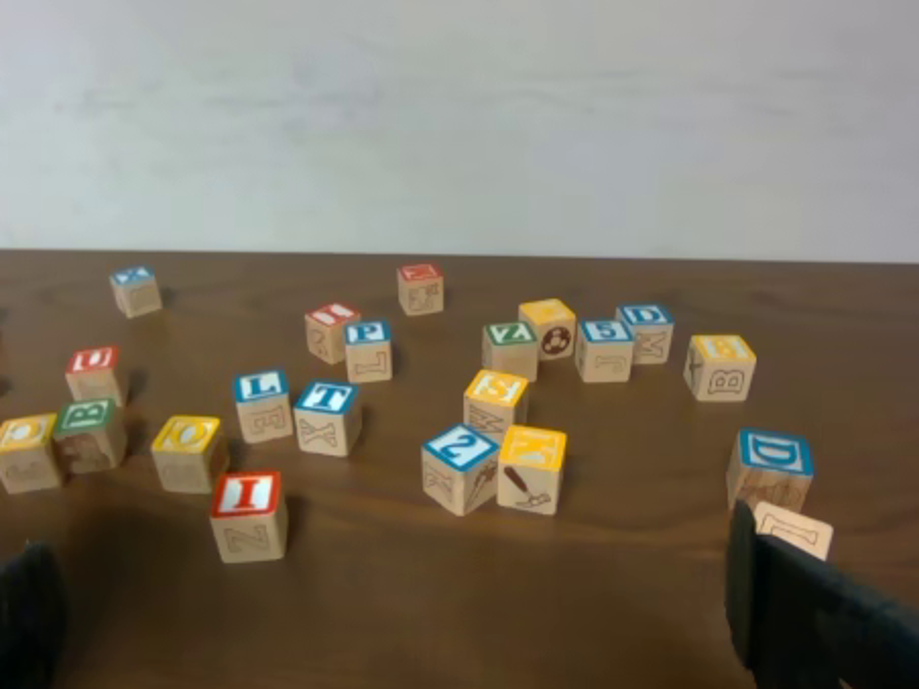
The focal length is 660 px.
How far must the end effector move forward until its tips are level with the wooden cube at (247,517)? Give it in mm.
171

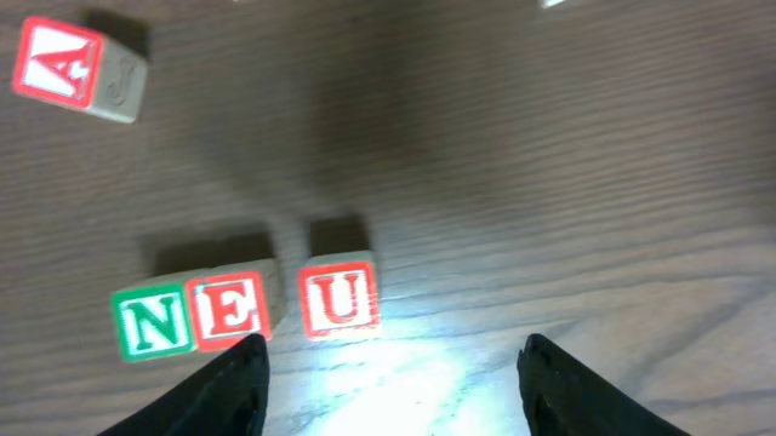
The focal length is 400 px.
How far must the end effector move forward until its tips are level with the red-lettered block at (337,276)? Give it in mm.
59

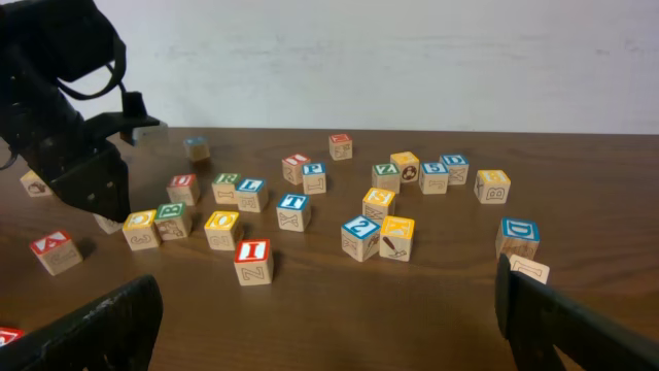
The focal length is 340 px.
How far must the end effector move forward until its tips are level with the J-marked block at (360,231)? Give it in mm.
205

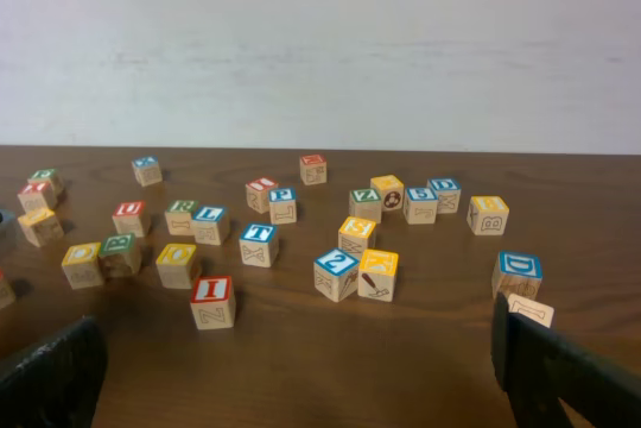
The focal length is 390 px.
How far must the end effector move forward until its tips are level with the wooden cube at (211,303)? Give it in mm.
171

